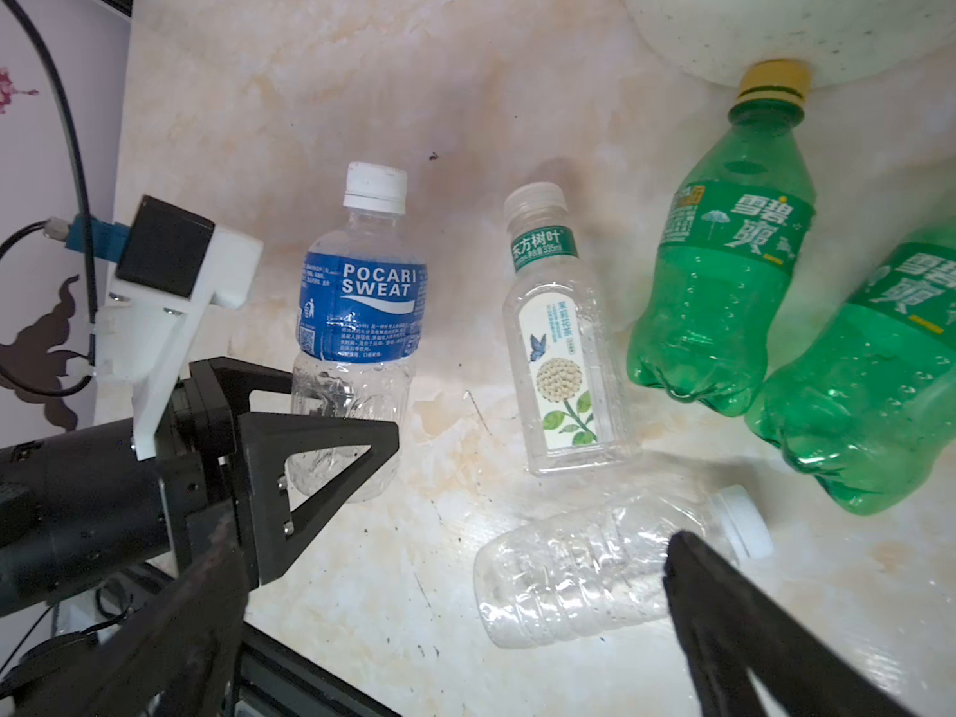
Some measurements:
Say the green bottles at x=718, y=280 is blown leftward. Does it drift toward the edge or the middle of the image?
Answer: the middle
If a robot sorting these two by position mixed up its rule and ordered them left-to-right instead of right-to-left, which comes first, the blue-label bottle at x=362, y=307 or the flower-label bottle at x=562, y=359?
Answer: the blue-label bottle
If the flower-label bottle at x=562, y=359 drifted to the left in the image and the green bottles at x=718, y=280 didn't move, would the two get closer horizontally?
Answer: no
